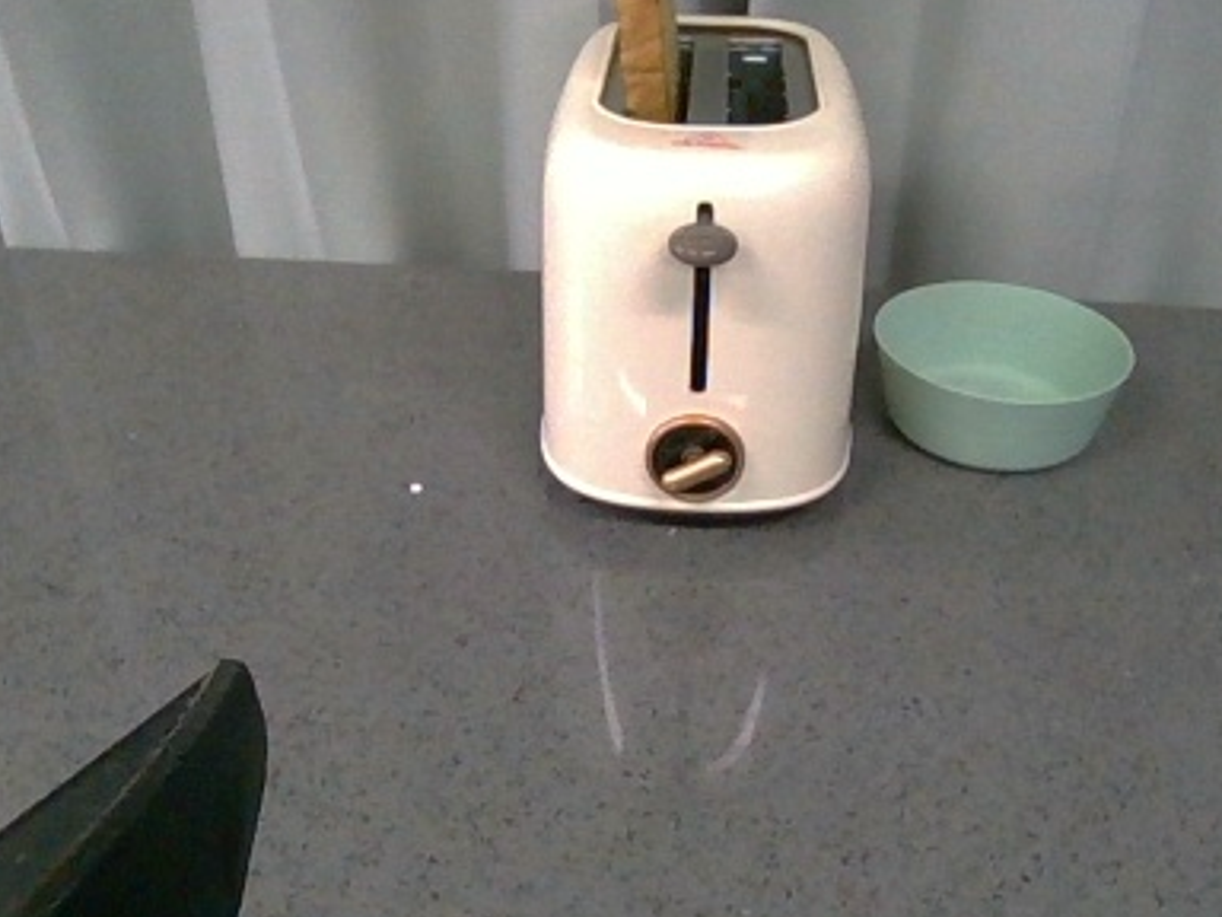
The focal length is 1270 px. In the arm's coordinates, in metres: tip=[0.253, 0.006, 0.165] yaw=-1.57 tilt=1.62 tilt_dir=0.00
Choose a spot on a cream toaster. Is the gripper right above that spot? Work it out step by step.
Cream toaster: at (698, 237)
Where the gripper would land: below the picture
Gap right in the picture ≈ 0.014 m
Gap up in the picture ≈ 0.352 m
Picture right, in the arm's axes = (cos(yaw), sin(yaw)) = (cos(-1.57), sin(-1.57)) = (0.001, -1.000)
Picture up, in the arm's axes = (-sin(yaw), cos(yaw)) = (1.000, 0.001)
Move = gap right × picture right + gap up × picture up = 0.014 × (0.001, -1.000) + 0.352 × (1.000, 0.001) = (0.352, -0.014) m
Goal = tip + move = (0.253, 0.006) + (0.352, -0.014) = (0.605, -0.008) m
Length of the move = √(0.352² + (-0.014)²) = 0.352 m
Lined up (within 0.02 m)? 0.352 ≥ 0.02, so no
